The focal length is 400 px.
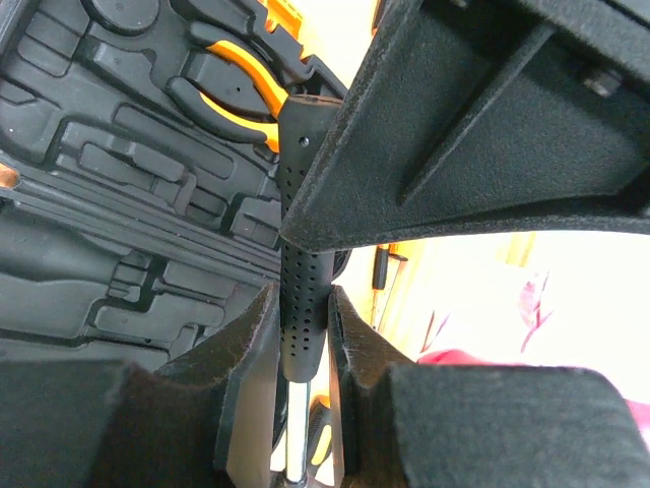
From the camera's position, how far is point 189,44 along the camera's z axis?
23.6 centimetres

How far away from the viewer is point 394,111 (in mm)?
89

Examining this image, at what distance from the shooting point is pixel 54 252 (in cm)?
20.5

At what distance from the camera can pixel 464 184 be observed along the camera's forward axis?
0.312ft

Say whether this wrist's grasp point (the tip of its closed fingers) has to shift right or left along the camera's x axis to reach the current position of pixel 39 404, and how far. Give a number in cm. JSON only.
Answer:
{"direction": "left", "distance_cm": 1.6}

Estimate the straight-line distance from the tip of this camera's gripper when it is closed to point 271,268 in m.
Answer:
0.134

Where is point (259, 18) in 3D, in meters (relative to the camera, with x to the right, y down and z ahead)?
(-0.038, -0.136, 0.240)

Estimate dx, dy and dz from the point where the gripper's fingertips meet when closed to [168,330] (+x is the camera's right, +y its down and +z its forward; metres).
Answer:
(-0.089, 0.036, 0.095)

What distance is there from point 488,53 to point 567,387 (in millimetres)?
69

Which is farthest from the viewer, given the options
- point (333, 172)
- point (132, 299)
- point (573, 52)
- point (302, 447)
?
point (132, 299)

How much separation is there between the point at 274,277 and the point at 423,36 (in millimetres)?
224

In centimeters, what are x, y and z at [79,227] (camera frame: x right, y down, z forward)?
(-12.4, -0.7, 20.0)

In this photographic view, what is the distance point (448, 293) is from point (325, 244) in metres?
0.414

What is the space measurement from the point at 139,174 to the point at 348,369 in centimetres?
19.6

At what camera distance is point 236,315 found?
11.35 inches

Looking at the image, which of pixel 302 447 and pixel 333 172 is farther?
pixel 302 447

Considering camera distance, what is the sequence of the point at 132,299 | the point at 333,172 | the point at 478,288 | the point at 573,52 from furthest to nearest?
the point at 478,288, the point at 132,299, the point at 333,172, the point at 573,52

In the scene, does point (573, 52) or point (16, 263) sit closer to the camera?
point (573, 52)

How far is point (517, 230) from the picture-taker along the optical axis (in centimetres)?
9.4

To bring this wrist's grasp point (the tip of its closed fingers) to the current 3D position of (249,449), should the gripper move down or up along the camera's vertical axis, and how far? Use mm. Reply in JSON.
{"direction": "down", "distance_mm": 21}

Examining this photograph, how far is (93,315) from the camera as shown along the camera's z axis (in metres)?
0.216

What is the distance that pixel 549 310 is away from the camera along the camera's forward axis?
0.839 ft

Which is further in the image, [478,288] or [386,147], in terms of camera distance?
[478,288]

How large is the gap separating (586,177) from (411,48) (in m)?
0.048

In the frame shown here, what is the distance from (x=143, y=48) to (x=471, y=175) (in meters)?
0.208

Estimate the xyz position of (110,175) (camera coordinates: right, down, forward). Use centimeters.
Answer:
(-11.5, -3.6, 21.3)

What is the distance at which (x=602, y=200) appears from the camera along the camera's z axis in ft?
0.286
